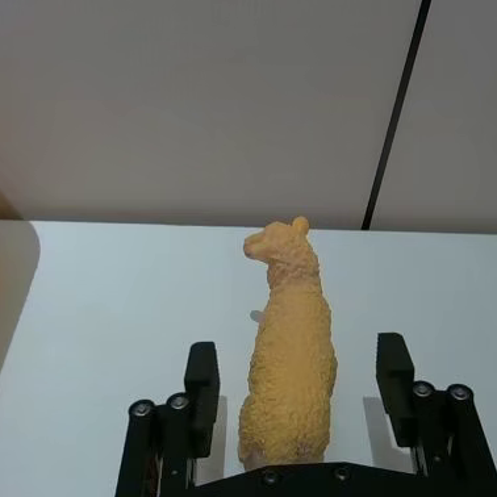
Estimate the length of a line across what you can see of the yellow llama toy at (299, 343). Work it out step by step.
Real size ~ 2.6 cm
Opposite edges: (255, 342), (333, 344)
Apparent size = sqrt((333 - 255)**2 + (344 - 342)**2) = 78 px
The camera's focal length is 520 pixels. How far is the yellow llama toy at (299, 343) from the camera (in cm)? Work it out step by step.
Distance from the camera = focal length * real size / apparent size = 520 * 2.6 / 78 = 17.3 cm
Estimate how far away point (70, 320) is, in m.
0.229
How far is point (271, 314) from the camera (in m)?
0.179
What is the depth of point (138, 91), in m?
0.248
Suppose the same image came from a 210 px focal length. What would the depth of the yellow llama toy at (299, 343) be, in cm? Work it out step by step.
Distance from the camera = focal length * real size / apparent size = 210 * 2.6 / 78 = 7.0 cm
